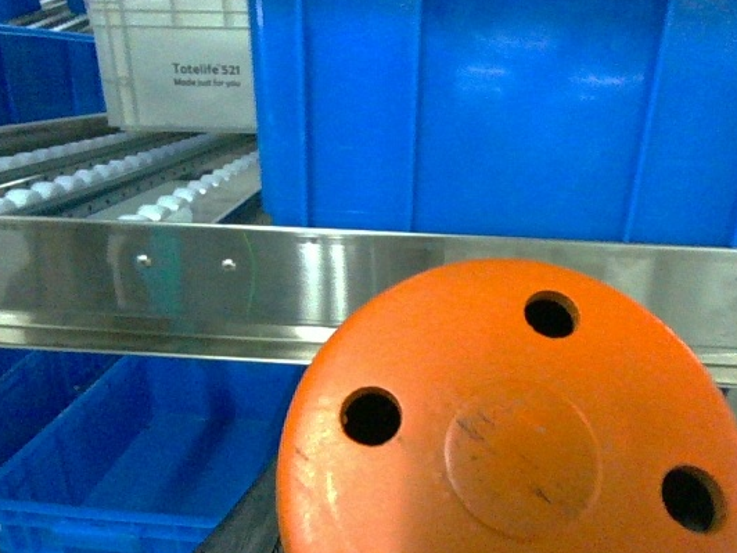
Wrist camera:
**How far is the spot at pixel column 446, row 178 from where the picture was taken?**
33.8 cm

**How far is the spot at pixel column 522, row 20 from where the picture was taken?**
30.1 cm

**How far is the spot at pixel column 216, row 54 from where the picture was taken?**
94.7 cm

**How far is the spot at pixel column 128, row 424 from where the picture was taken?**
96.6 cm

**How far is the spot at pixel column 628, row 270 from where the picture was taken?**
33.1 cm

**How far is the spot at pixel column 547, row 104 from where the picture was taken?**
31.7 cm

